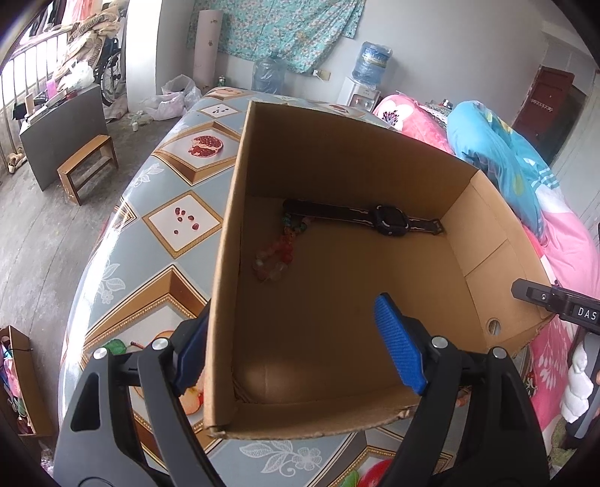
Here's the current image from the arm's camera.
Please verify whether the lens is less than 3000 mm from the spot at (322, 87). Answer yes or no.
yes
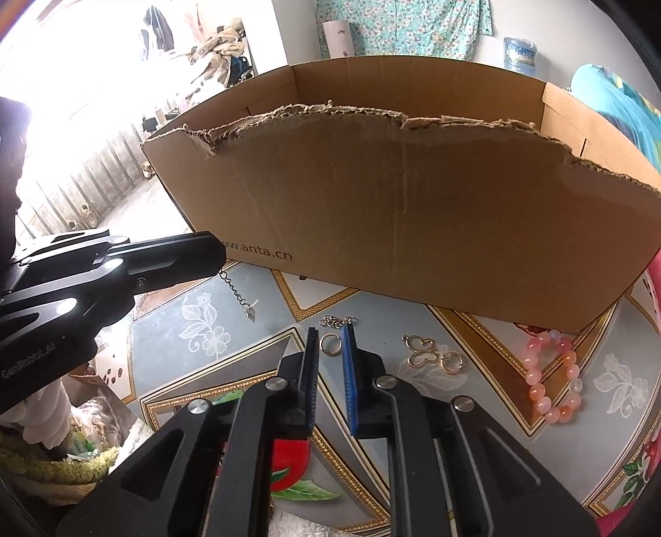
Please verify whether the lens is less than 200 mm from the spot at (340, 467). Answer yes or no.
yes
